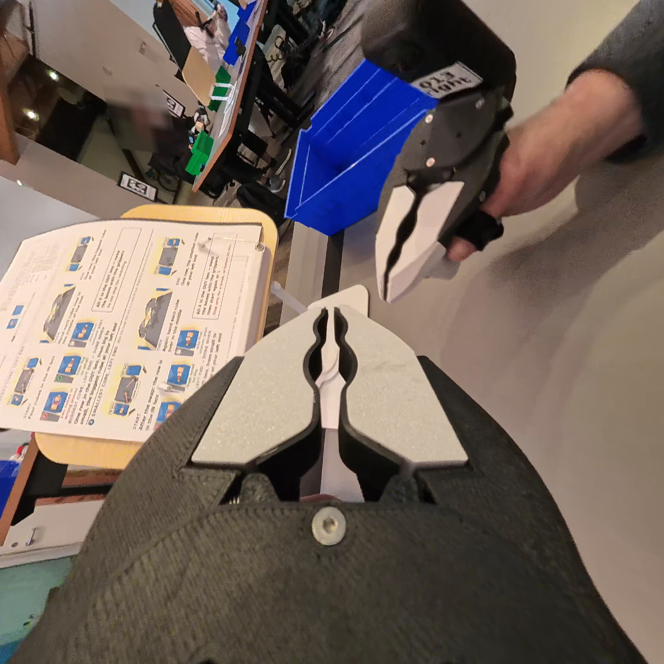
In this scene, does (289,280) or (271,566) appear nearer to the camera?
(271,566)

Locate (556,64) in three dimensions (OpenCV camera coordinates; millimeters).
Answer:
(253, -301, 314)

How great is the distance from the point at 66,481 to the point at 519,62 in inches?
110.56

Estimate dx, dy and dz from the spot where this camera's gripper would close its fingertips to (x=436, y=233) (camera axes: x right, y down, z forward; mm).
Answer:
(71, -57, 48)

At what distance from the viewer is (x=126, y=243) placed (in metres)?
0.378

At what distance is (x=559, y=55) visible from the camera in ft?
1.033

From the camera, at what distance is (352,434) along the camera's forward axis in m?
0.069

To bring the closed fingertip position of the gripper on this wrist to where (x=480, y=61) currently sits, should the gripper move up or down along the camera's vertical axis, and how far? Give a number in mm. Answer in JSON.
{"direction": "up", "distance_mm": 154}

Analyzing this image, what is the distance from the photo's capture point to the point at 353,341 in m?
0.101

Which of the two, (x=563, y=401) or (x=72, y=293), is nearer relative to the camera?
(x=563, y=401)

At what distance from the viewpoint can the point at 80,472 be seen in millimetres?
1934

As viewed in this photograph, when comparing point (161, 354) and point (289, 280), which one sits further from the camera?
point (289, 280)

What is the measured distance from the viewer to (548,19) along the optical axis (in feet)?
1.104

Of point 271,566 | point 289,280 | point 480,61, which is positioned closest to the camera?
point 271,566

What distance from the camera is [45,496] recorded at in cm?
107.9

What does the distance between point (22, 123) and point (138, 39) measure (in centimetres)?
257.0

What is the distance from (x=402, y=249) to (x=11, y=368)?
477 mm

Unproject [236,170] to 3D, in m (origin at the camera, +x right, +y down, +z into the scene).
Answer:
(-0.781, -1.318, 2.277)

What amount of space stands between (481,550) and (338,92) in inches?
24.89

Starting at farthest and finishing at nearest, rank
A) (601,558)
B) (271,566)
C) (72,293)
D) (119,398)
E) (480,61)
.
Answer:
(72,293) > (119,398) > (601,558) > (480,61) > (271,566)

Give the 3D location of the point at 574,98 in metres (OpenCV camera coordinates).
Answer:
(0.167, -0.161, 0.192)

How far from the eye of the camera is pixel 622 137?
0.652 feet

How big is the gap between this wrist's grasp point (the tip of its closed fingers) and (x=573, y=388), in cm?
22.7

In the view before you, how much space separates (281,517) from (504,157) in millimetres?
248

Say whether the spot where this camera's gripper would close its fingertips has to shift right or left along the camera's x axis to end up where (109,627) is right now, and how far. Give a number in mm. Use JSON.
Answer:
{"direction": "left", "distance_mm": 31}

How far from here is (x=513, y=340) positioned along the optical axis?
27.3 centimetres

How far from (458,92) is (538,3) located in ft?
1.125
